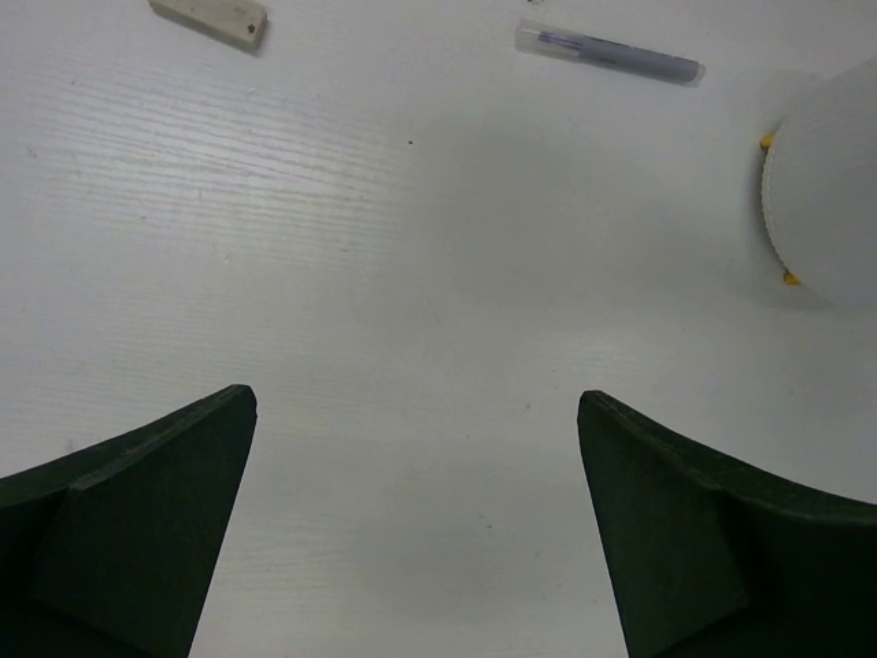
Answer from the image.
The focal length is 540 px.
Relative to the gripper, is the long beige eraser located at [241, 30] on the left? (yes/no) Yes.
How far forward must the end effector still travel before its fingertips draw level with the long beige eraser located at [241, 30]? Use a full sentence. The long beige eraser located at [241, 30] lies ahead of the gripper tips, along the gripper axis, by 0.208 meters.
